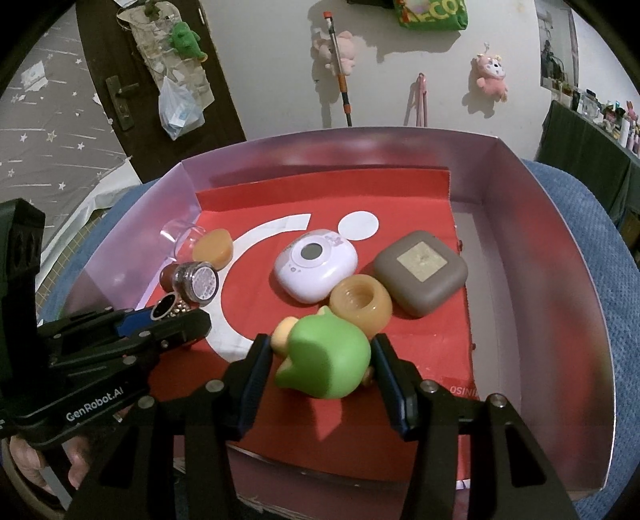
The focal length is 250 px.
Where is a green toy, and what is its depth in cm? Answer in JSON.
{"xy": [323, 360], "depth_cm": 9.5}
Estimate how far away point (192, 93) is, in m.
0.717
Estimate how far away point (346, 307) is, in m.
0.128
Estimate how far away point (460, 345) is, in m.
0.114
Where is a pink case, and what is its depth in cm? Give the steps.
Location: (316, 270)
Opposite edges: (285, 291), (345, 237)
Size in pixels = sqrt((345 - 285)^2 + (291 - 237)^2) = 81 px
True size ≈ 5.0 cm
Distance = focal length * true size / size in pixels = 250 * 5.0 / 81 = 15.4 cm
